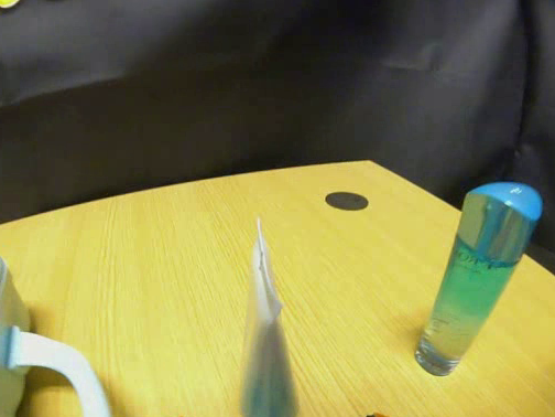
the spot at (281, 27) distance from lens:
43.0 centimetres.
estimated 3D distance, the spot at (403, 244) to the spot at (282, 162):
25.8 centimetres.
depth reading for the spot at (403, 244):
34.8 centimetres.
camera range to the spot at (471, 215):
15.3 centimetres.
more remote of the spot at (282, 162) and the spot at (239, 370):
The spot at (282, 162).
